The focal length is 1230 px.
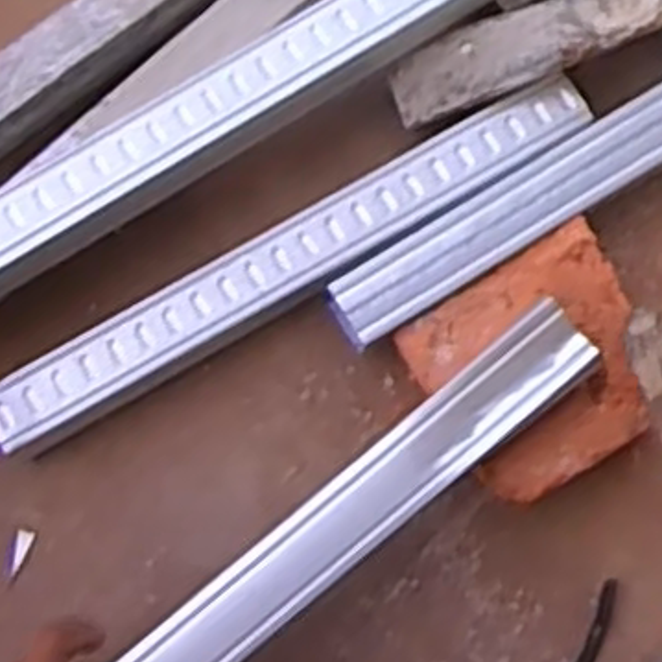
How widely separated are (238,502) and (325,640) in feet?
0.269

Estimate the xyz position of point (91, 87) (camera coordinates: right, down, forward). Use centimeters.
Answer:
(-12.6, -12.8, 64.6)

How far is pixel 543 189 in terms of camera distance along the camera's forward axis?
623 mm

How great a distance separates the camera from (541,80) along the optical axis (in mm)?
635

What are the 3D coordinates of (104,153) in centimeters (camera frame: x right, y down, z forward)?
(-10.9, -8.5, 58.8)

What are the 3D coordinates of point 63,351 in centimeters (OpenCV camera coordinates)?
(-13.3, 1.0, 61.4)

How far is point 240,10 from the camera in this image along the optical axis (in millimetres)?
651

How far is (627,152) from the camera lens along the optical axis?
24.81 inches

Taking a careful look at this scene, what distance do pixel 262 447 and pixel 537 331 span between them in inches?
6.55

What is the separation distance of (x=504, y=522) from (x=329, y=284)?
0.156 m

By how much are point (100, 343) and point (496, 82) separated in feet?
0.797

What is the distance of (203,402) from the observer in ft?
2.121

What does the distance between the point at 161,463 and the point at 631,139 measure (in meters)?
0.295

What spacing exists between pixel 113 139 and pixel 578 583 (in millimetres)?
321

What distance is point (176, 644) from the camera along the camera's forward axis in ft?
1.788

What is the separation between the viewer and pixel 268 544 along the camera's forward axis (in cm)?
55.7

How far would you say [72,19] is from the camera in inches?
25.06

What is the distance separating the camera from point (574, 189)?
621 mm
